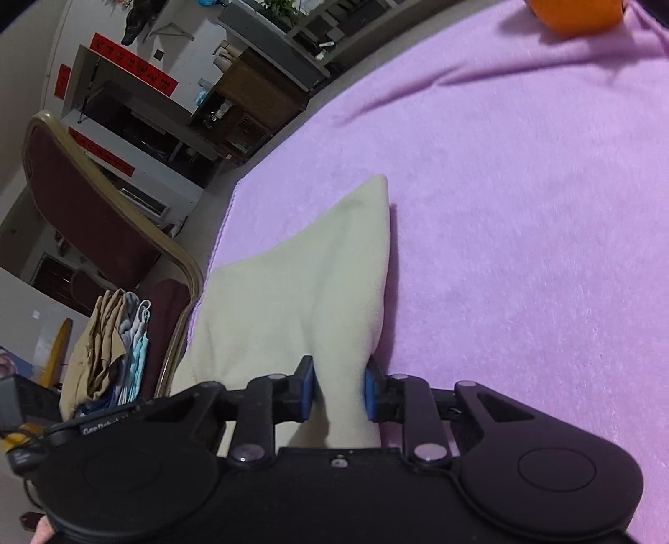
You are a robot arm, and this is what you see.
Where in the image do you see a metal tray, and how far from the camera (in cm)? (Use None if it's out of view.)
None
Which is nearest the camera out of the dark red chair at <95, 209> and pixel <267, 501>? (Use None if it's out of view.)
Pixel <267, 501>
